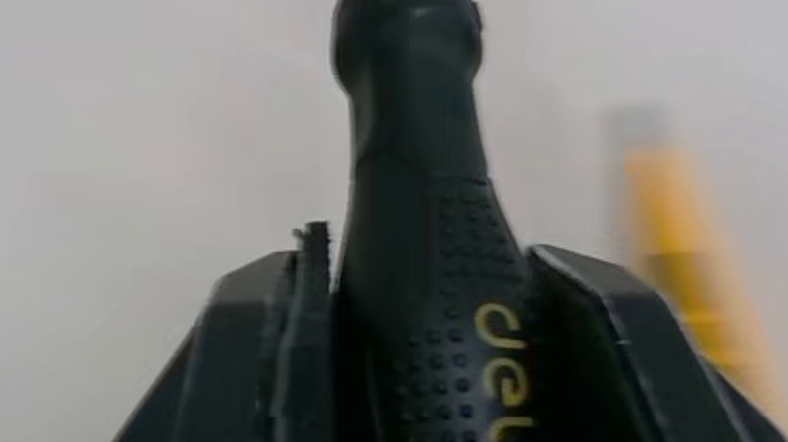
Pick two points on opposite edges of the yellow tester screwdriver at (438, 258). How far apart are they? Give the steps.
Physical span ≈ 2.0 cm
Edges: (341, 269), (519, 250)
Span in pixels = √((519 − 341)² + (269 − 250)²) = 179 px
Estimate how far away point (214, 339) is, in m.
0.065
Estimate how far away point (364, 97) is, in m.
0.099
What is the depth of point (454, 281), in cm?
7.8
